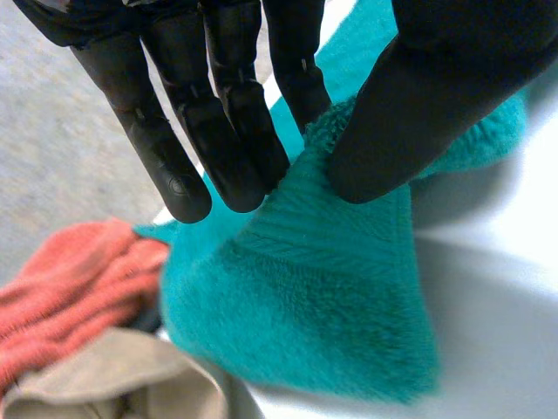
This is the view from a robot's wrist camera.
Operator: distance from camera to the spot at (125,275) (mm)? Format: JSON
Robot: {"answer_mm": 299}
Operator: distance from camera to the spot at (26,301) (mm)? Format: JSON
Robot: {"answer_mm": 288}
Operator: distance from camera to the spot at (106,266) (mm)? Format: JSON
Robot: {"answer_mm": 301}
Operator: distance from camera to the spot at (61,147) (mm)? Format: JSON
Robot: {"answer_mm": 535}
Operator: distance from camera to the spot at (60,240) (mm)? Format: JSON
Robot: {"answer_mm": 330}
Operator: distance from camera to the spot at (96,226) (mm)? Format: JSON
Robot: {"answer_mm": 338}
